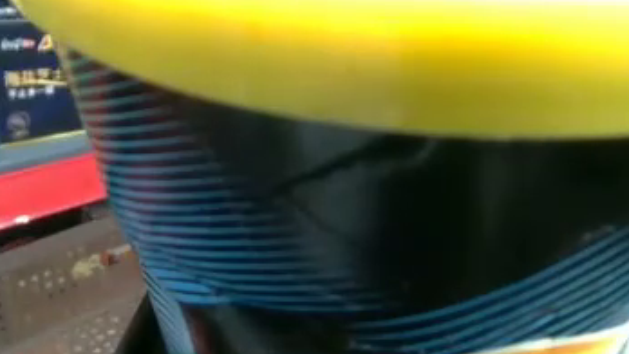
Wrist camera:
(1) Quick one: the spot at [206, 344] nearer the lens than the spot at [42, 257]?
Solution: Yes.
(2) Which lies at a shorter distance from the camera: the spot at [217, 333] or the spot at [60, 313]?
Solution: spot at [217, 333]
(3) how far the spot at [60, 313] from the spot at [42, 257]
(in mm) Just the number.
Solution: 53
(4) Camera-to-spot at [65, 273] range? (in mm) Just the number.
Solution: 483
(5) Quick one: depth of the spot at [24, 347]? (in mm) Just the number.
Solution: 458
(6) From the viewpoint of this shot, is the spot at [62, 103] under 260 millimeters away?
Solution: No.
